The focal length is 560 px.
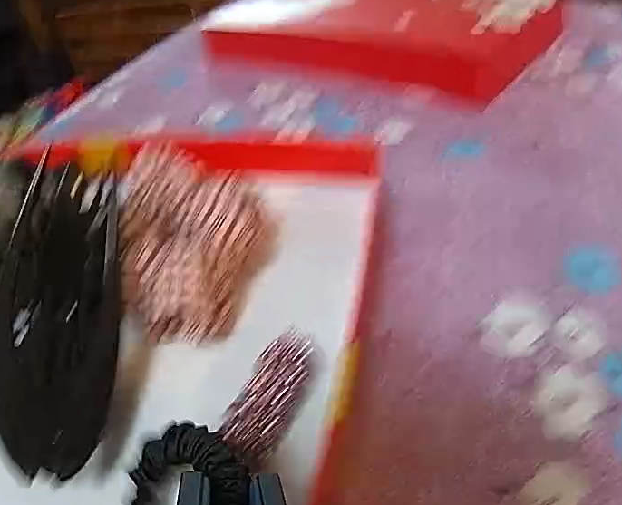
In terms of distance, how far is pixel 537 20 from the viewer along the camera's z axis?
39.0cm

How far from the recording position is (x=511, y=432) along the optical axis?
0.519 feet

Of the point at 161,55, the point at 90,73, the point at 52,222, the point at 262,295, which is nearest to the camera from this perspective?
the point at 52,222

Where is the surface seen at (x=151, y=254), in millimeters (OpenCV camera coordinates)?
(-53, 0, 181)

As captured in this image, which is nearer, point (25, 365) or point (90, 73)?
point (25, 365)

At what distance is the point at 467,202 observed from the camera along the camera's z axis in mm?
253

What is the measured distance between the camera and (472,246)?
22.8cm

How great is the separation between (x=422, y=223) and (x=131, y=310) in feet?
0.43

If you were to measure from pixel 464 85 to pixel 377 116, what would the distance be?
59mm

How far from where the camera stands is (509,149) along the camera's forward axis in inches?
11.42

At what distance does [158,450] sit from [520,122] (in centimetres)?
28.1

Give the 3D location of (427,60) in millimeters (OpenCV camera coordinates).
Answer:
(75, -121, 329)

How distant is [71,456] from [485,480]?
12.0cm

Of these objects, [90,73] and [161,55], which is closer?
[161,55]

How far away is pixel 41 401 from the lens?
0.463 ft

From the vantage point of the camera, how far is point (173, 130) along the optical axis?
34.5 centimetres

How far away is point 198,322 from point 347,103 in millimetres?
216

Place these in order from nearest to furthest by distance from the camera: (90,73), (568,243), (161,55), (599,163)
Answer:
(568,243)
(599,163)
(161,55)
(90,73)

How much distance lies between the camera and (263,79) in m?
0.40

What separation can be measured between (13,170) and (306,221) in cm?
12.0

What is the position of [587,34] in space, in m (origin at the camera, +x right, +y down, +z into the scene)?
(0.263, -0.211, 0.450)

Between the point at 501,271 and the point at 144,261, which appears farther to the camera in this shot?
the point at 501,271

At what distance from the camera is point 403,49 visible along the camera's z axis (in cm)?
33.4
